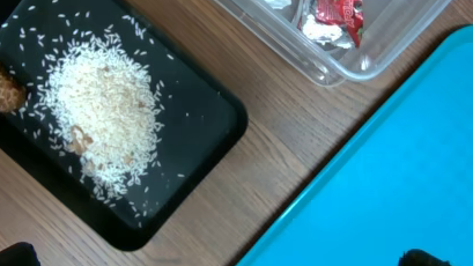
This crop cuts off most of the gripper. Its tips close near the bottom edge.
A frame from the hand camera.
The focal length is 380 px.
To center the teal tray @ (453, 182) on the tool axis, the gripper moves 24 centimeters to the right and 14 centimeters down.
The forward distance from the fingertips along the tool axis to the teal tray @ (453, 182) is 25 centimeters.
